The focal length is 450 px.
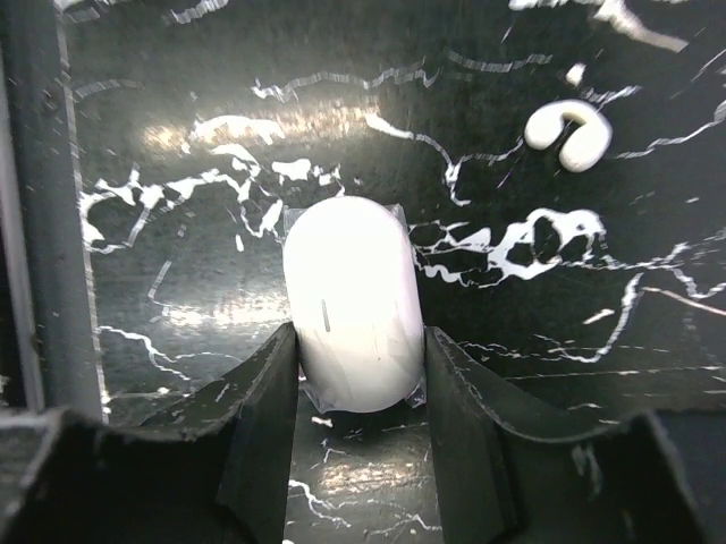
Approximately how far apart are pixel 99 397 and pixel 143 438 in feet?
0.550

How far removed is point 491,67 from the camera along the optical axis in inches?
6.48

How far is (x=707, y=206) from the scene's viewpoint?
0.536ft

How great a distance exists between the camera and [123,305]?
0.178 meters

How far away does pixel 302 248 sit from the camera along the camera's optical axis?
0.131m

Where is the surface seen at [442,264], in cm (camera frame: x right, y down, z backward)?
(2.9, -0.5, -17.0)

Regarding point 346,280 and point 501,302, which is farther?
point 501,302

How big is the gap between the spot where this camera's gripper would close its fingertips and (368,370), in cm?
2.1

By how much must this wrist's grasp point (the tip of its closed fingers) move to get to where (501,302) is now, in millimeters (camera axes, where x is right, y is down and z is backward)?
(53, -10, -21)

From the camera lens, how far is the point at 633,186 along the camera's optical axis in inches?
6.48

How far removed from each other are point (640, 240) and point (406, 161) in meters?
0.093

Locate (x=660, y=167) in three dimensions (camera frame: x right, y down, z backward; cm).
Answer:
(10.9, -4.1, -16.4)

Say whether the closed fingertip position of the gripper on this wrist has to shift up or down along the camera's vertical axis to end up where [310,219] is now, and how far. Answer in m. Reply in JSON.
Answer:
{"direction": "up", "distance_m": 0.037}

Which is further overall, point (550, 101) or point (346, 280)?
point (550, 101)

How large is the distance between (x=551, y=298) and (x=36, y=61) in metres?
0.225

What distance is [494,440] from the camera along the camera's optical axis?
0.070 metres

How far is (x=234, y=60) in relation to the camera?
0.170 metres

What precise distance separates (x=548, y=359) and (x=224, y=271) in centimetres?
13.1

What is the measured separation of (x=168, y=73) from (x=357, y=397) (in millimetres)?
143

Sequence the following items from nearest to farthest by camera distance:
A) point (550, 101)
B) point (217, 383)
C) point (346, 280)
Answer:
1. point (217, 383)
2. point (346, 280)
3. point (550, 101)

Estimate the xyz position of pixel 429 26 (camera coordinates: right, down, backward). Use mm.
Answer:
(23, -94, -165)

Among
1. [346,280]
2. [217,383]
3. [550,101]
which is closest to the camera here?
[217,383]

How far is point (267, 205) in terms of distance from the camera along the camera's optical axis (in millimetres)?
173

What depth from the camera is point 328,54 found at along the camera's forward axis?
0.550ft

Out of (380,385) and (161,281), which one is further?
(161,281)

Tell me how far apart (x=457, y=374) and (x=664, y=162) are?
12.8 centimetres

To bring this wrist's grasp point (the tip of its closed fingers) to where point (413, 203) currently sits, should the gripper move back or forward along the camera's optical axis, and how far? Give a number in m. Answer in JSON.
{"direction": "forward", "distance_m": 0.020}
